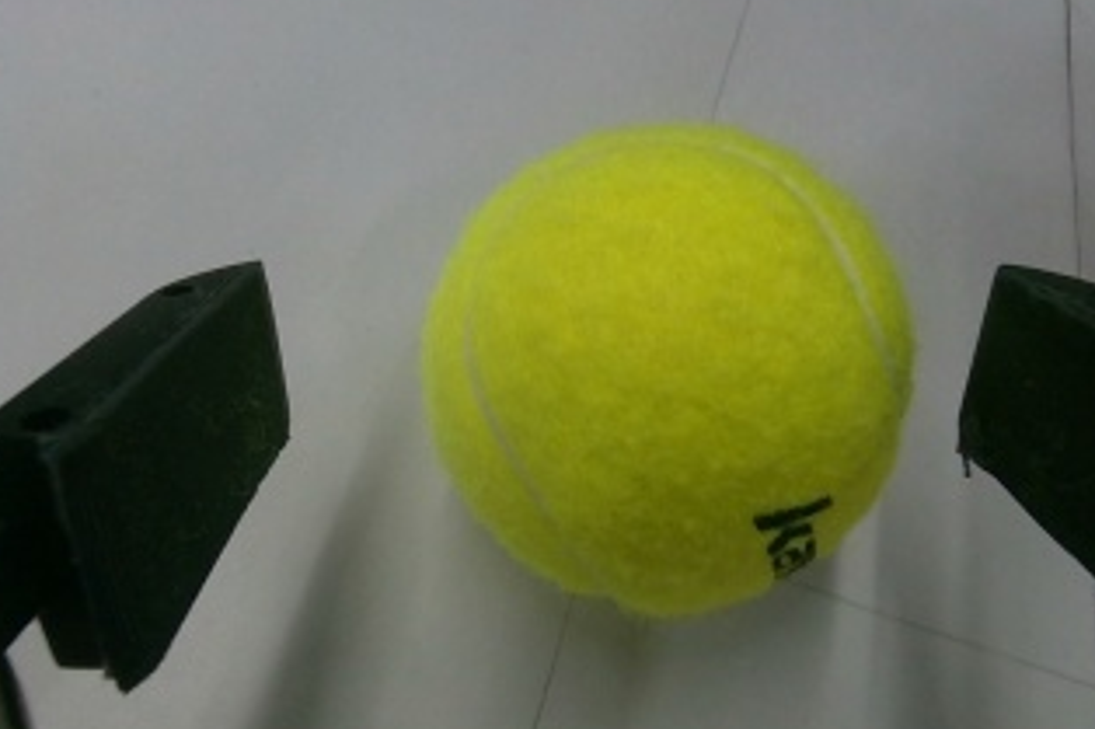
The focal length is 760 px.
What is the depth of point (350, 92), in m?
0.172
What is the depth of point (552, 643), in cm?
12.1
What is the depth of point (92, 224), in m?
0.144
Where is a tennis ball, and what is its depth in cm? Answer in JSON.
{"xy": [671, 340], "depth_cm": 7.8}
